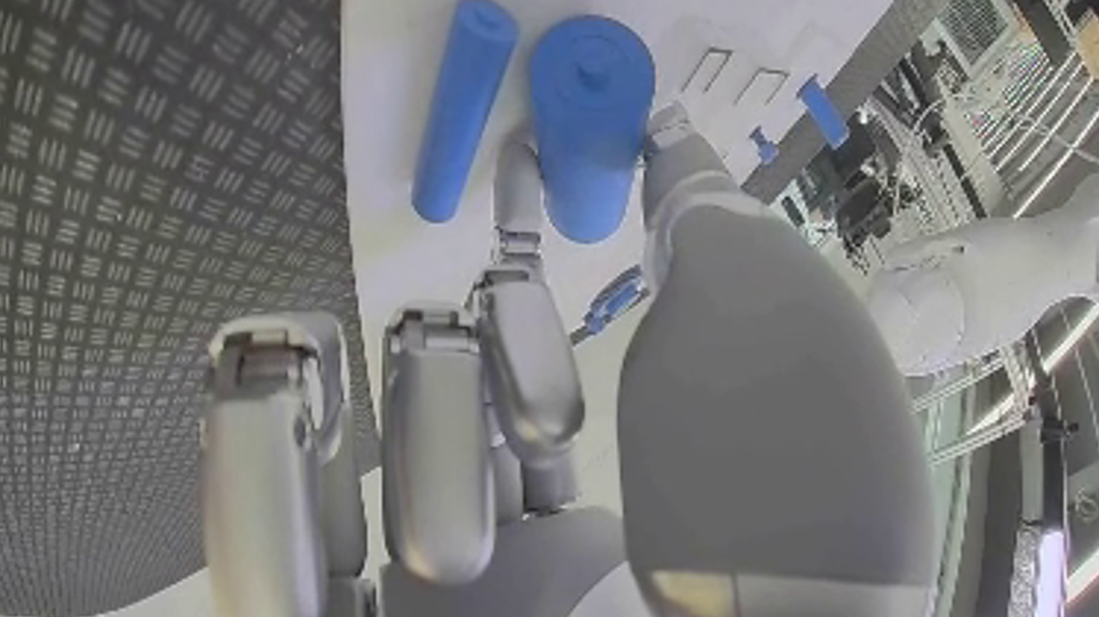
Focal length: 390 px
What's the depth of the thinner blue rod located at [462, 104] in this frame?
Roughly 80 millimetres
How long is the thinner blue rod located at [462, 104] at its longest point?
Roughly 49 millimetres
